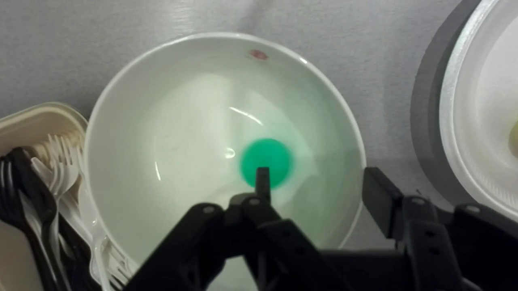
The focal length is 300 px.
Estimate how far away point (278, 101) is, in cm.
22.7
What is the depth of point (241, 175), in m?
0.255
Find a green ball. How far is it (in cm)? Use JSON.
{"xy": [267, 154], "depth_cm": 24.8}
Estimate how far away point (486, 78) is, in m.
0.232
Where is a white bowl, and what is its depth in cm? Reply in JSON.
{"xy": [220, 90], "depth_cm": 23.0}
